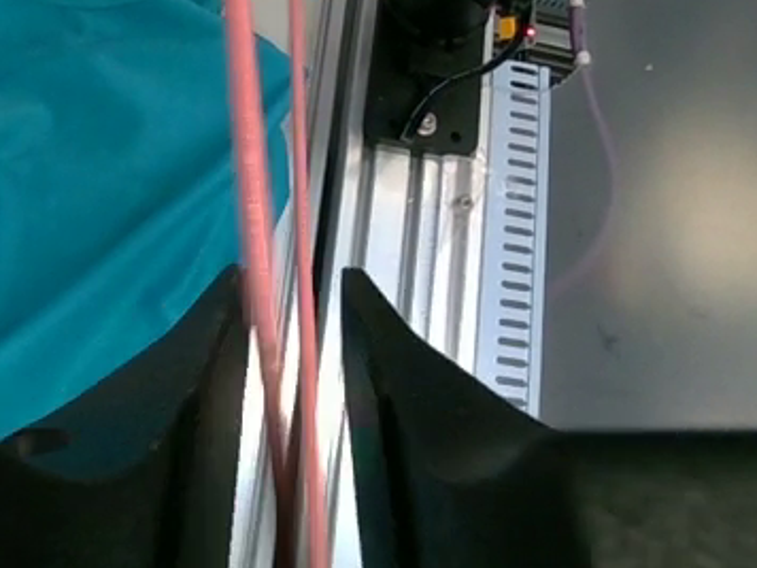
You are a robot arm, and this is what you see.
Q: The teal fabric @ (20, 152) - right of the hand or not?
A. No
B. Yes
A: A.
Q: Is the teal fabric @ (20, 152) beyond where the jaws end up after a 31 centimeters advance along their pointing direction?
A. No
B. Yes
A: A.
